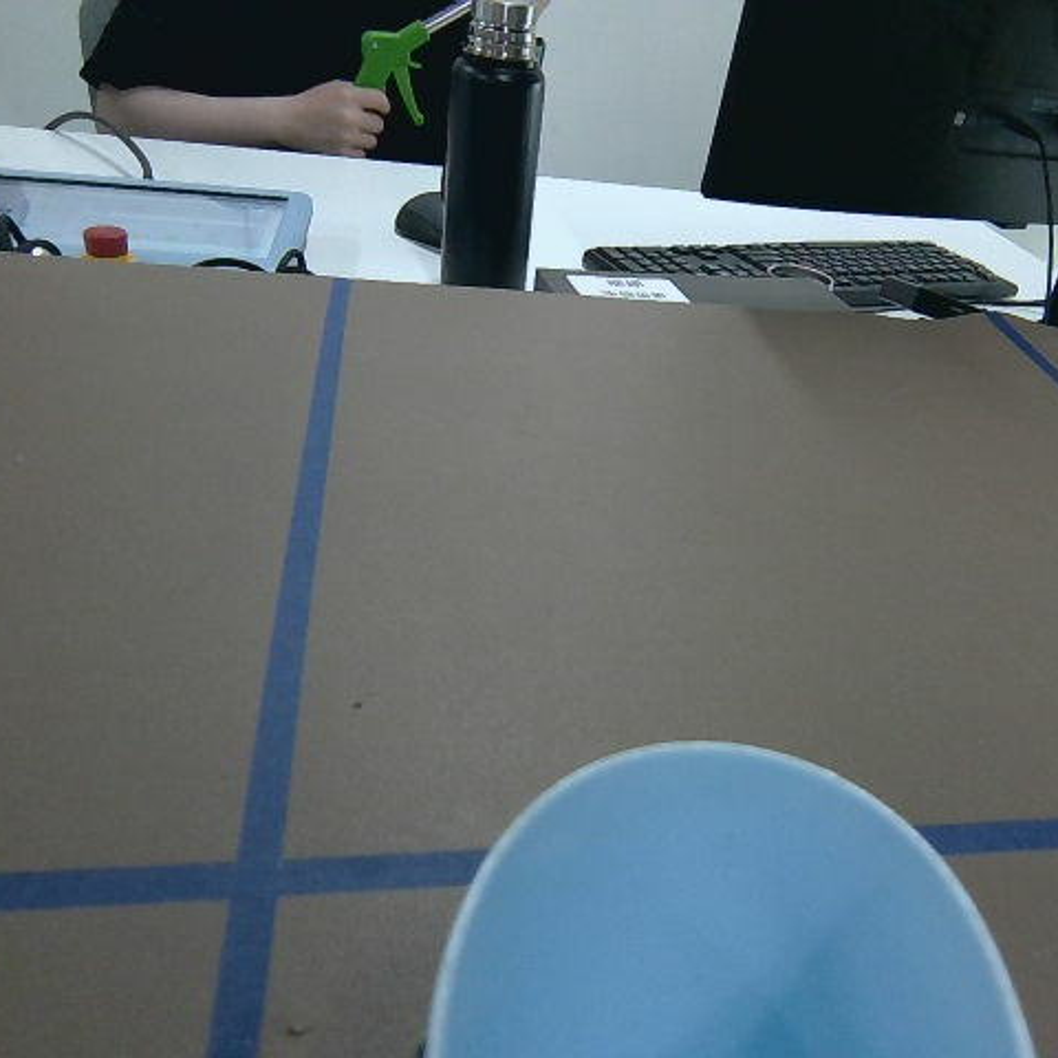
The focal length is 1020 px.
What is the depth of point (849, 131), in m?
0.685
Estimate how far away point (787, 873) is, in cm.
19.1
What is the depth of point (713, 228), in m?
1.094
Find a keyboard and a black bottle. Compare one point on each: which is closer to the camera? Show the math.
Keyboard: pixel (856, 265), depth ~ 100.7 cm
Black bottle: pixel (499, 82), depth ~ 73.7 cm
Depths: 73.7 < 100.7
Closer to the camera: black bottle
